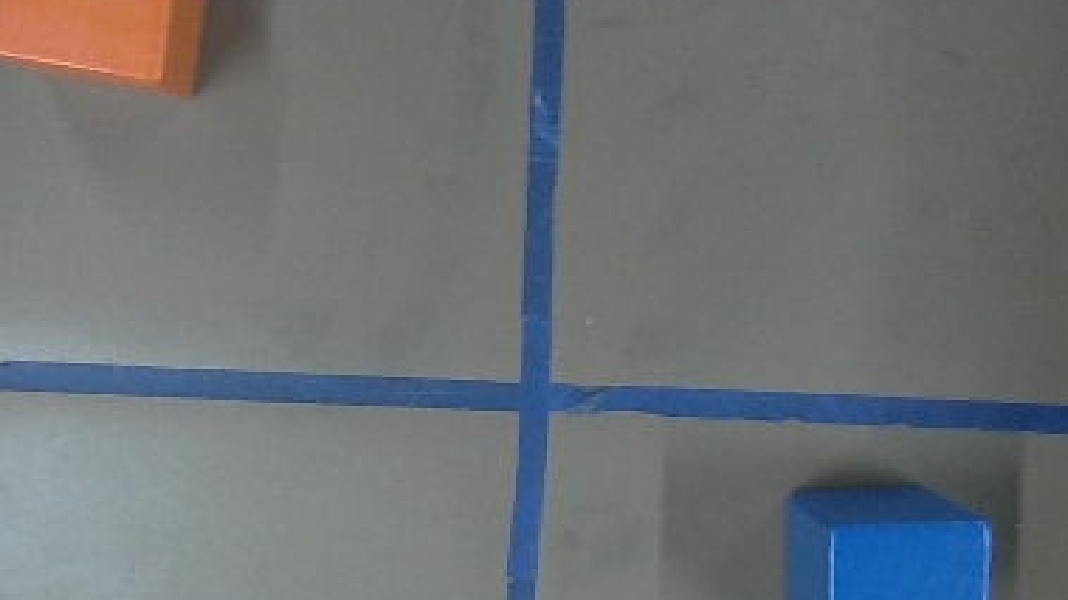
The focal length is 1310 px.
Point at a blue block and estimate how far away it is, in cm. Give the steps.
Pixel: (886, 561)
Opposite edges: (787, 581), (987, 581)
Span in the image = 987 − 787 = 200 px
Physical span ≈ 6.1 cm
Distance from the camera = focal length × physical span / span in the image = 1310 × 6.1 / 200 = 40.0 cm
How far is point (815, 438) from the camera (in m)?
0.43
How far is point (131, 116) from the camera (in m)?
0.41
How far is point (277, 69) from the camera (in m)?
0.41
